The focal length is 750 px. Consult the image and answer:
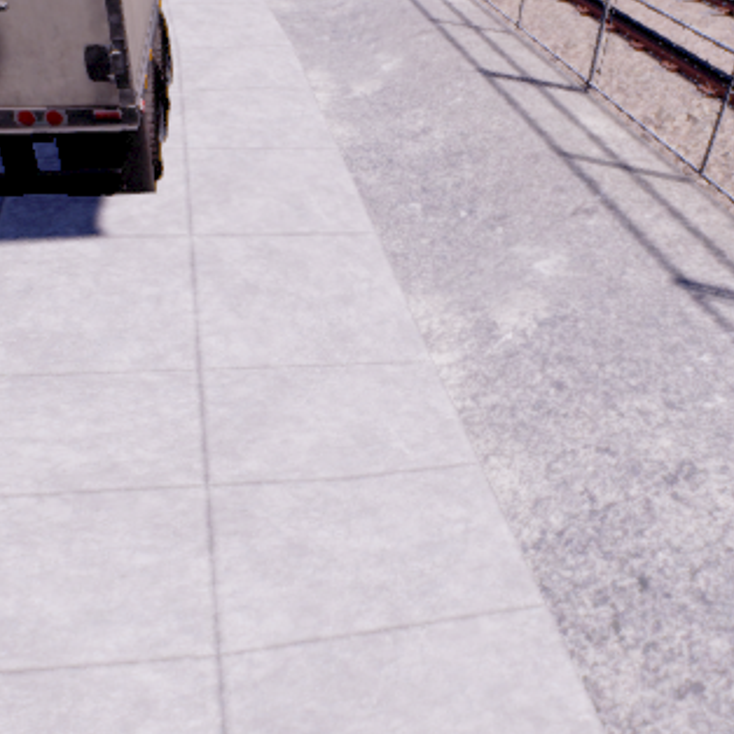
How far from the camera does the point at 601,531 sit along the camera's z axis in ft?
11.8

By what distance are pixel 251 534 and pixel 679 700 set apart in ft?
5.88

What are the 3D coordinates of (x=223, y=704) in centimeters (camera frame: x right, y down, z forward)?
(-48, 112, 270)

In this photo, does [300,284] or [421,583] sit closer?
[421,583]

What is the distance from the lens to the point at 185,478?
342 centimetres

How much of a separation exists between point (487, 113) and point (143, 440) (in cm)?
519

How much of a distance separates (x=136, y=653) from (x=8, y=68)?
3.01m

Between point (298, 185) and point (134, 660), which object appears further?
point (298, 185)

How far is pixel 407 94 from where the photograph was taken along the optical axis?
7990 millimetres

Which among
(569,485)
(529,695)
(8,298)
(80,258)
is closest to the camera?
(529,695)

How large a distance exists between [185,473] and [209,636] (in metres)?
0.79

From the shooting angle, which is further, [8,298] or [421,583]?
[8,298]

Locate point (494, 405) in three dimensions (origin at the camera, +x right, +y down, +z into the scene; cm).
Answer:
(73, 19, 428)

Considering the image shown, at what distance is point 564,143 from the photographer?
6.65 meters

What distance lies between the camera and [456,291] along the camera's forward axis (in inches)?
205

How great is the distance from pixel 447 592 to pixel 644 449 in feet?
4.72

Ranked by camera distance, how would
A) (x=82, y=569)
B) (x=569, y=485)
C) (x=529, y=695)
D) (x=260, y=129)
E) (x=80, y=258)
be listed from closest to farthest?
(x=529, y=695)
(x=82, y=569)
(x=569, y=485)
(x=80, y=258)
(x=260, y=129)

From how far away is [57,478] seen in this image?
3387mm

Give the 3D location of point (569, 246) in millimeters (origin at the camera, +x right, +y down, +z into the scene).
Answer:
(1468, -895, 5325)

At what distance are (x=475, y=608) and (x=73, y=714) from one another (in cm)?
145

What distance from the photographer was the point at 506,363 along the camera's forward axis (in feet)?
14.7

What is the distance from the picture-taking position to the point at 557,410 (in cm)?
414

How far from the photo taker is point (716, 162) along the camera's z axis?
20.5ft
